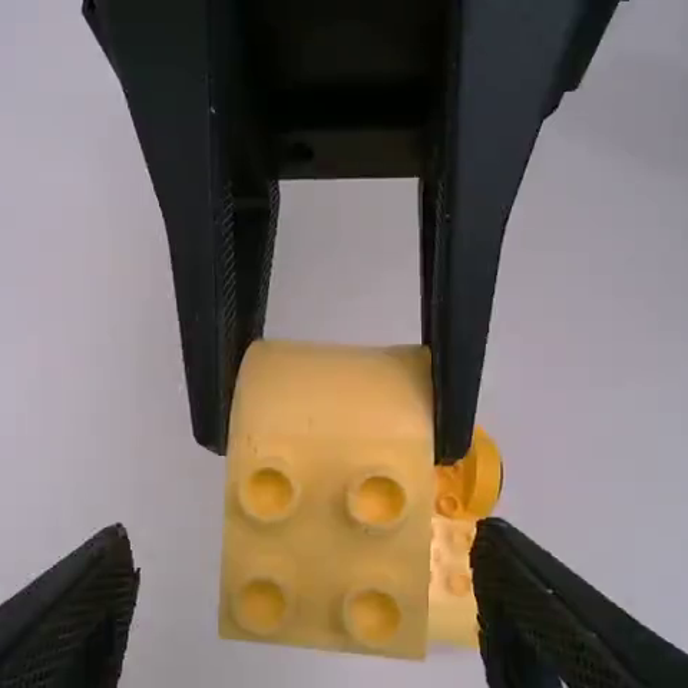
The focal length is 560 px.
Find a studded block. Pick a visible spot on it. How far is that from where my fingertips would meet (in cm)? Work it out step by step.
Where the fingertips would meet: at (306, 552), depth ≈ 9.5 cm
Studded block: at (327, 552), depth ≈ 8.4 cm
Ahead = object depth - fingertip depth = 8.4 - 9.5 = -1.1 cm
Right of the fingertips ≈ 0.3 cm
Down from the fingertips ≈ -0.4 cm
Distance = √(ahead² + right² + down²) = √((-1.1)² + 0.3² + (-0.4)²) = 1.2 cm
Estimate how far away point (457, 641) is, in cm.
22.0
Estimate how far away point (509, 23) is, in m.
0.077
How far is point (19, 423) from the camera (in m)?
0.263
